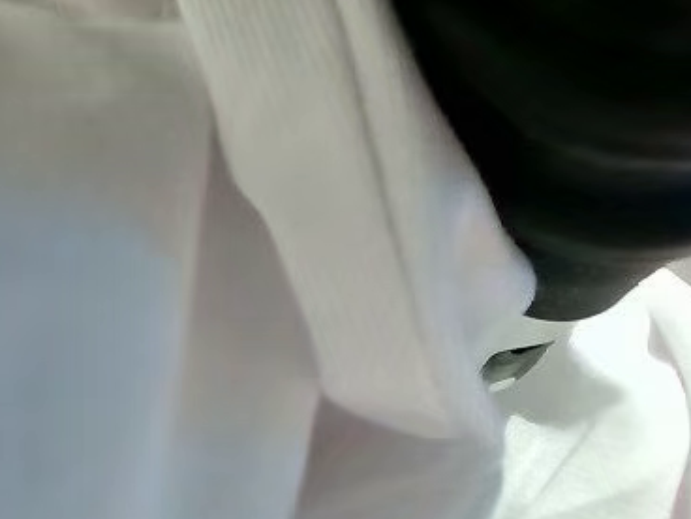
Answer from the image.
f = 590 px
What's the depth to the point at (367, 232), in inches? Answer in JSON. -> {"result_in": 3.0}
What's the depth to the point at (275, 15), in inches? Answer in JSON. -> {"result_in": 2.7}
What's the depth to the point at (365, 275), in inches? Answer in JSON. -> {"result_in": 3.1}
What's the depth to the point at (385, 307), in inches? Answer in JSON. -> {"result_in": 3.1}
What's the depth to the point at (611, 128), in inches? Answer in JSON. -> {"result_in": 2.5}
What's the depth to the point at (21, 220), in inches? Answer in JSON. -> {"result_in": 3.4}
